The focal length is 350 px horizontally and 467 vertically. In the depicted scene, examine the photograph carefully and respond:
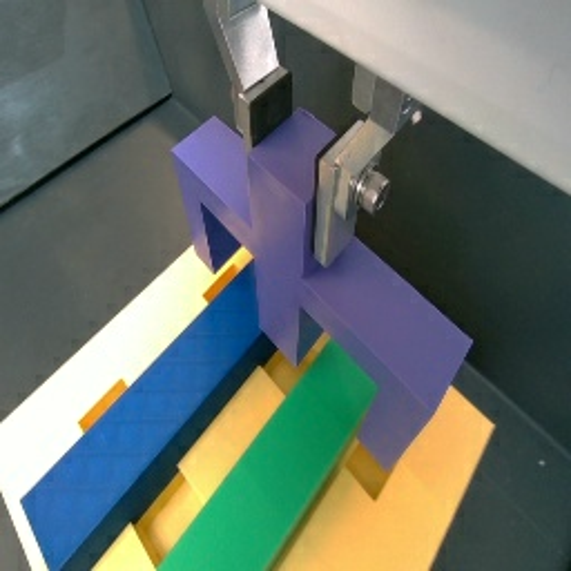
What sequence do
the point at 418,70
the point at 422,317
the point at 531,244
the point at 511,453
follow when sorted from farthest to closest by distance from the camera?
the point at 511,453 → the point at 531,244 → the point at 422,317 → the point at 418,70

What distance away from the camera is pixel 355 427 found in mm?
192

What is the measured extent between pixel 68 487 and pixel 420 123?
0.924 ft

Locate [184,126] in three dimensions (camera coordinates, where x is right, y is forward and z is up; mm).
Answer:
(-121, 442, 152)

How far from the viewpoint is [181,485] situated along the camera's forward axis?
0.226 m

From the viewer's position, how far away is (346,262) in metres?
0.153

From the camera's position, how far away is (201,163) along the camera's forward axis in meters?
0.182

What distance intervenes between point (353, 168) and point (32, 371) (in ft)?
1.015

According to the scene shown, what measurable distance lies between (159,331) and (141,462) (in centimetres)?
8.3

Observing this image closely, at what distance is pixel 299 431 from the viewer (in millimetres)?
190

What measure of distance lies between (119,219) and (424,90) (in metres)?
0.362

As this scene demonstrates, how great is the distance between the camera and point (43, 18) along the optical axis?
39.5 centimetres

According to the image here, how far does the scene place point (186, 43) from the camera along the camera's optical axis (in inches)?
15.61

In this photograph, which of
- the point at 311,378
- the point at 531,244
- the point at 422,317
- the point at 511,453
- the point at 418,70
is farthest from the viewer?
the point at 511,453

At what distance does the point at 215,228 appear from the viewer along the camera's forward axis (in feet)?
0.702

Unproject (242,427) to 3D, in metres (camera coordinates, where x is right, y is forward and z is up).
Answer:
(-0.023, 0.218, -0.067)

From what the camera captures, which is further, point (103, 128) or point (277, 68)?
point (103, 128)

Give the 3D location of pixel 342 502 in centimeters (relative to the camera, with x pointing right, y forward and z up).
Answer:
(3.7, 20.0, -9.4)

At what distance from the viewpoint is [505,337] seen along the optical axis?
0.266m

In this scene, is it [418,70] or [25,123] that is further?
[25,123]

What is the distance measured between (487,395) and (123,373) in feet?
0.922

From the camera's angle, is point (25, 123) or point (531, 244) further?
point (25, 123)

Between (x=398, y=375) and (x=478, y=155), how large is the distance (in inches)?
6.47
